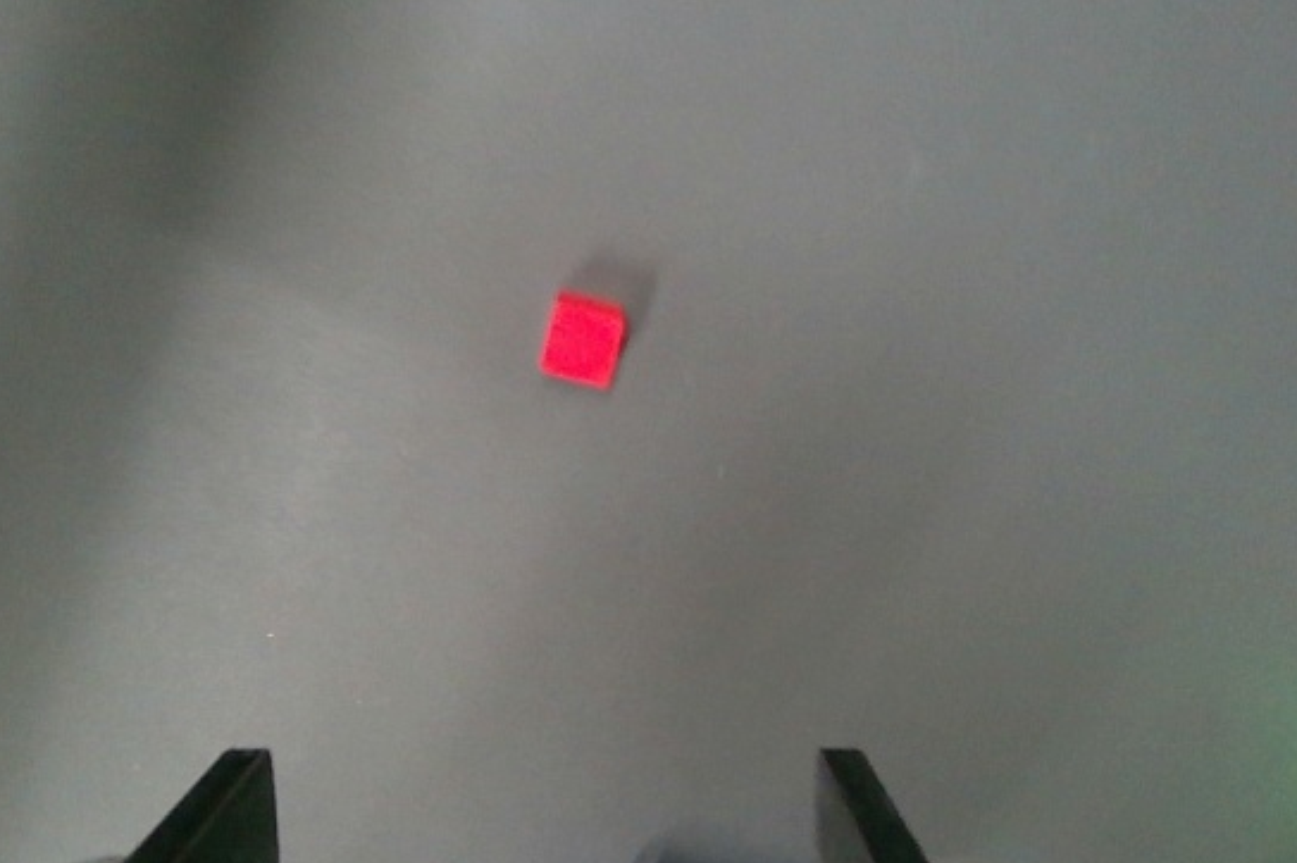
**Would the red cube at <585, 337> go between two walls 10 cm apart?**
yes

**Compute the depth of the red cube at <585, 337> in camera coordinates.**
48.2 cm

